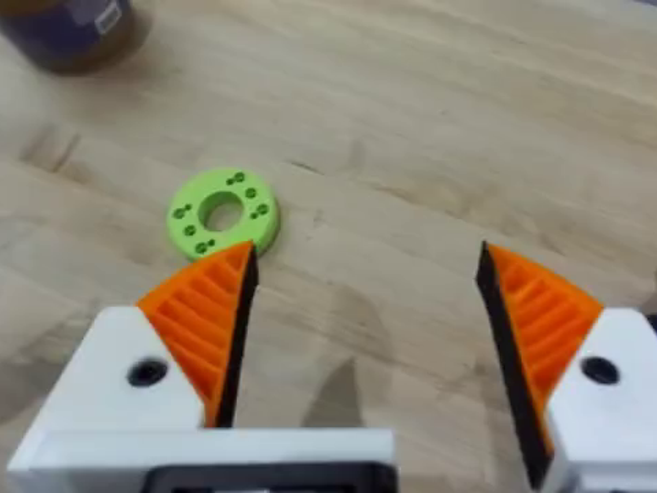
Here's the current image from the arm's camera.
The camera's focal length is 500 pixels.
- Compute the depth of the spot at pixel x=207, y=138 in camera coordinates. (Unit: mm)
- 348 millimetres
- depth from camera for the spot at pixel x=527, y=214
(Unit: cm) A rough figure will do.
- 34 centimetres
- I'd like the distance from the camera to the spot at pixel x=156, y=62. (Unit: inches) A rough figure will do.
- 13 inches
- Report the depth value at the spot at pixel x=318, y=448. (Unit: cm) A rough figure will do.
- 10 centimetres
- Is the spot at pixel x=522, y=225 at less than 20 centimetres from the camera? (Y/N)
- N
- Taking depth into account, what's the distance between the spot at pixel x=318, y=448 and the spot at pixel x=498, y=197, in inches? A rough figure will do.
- 11 inches
